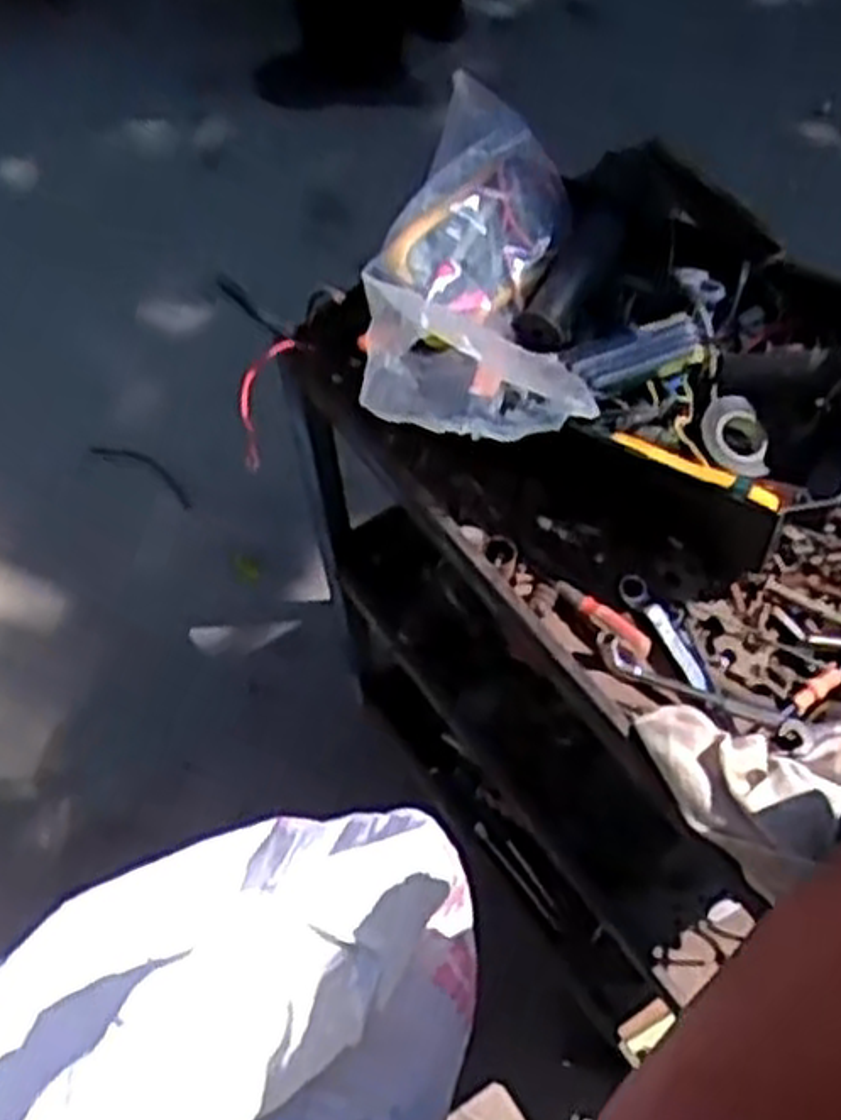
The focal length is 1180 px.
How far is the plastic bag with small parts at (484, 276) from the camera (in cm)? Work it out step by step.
Edge pixels: (458, 71), (516, 441)
True span ≈ 26.1 cm
Apparent span = √((516 − 458)² + (441 − 71)²) = 375 px
Depth = focal length × true span / apparent span = 1180 × 26.1 / 375 = 82.1 cm
